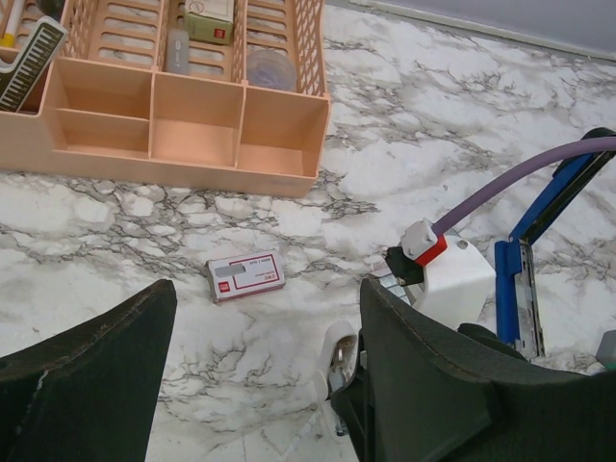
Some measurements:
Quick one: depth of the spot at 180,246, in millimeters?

Around 392mm

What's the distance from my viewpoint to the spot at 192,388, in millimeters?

Around 347mm

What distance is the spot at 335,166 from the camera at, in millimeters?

Around 486mm

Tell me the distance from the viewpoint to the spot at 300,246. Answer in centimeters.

Around 43.1cm

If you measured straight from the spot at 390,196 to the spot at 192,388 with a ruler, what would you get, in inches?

Around 11.8in

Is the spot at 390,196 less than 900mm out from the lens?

Yes

